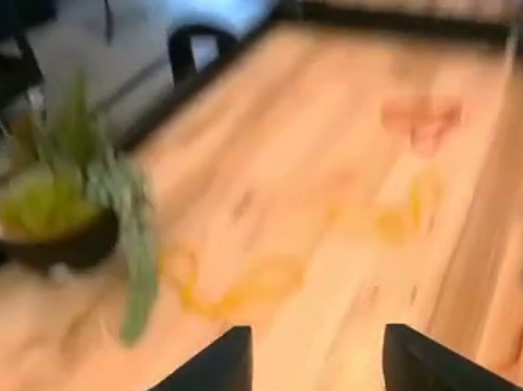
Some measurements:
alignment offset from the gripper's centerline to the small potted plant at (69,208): left 152mm, then down 30mm
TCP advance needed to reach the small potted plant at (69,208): 241mm
